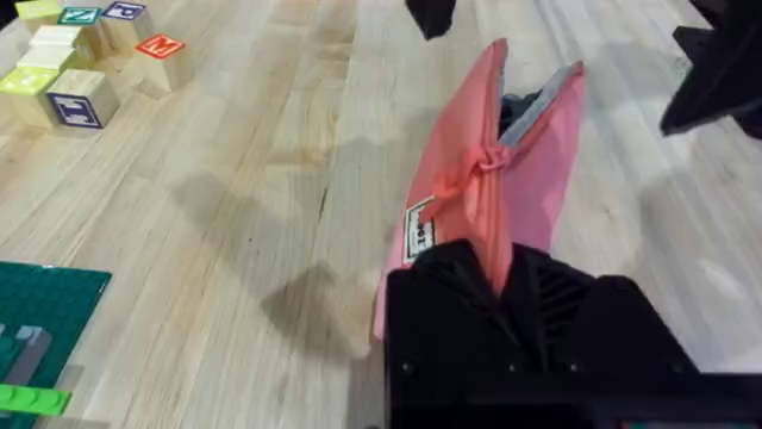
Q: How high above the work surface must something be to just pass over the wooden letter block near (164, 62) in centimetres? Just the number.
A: 3.1
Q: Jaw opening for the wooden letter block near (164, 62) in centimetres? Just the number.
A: 3.7
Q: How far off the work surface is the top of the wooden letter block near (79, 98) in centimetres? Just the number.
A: 3.0
